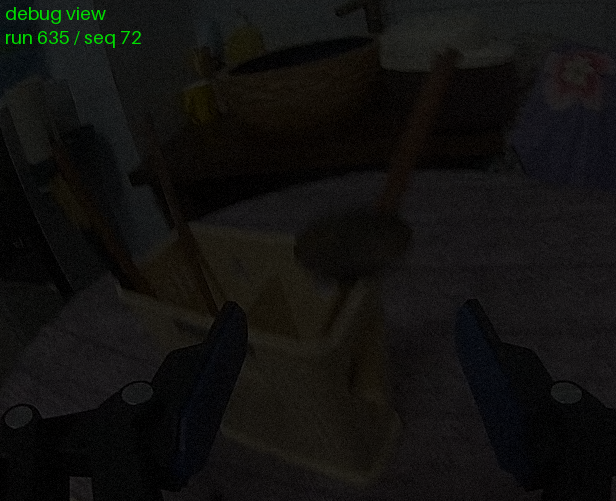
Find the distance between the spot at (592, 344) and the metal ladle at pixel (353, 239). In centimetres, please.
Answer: About 24.6cm
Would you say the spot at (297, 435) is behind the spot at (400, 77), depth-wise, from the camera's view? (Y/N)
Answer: N
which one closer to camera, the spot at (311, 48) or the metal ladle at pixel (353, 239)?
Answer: The metal ladle at pixel (353, 239)
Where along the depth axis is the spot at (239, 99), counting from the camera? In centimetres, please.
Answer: About 80.1cm
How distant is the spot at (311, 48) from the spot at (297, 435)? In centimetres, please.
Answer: About 97.5cm
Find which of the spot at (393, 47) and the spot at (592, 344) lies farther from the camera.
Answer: The spot at (393, 47)
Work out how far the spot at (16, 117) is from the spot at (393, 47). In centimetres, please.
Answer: About 75.5cm
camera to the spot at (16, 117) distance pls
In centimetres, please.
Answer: About 71.2cm
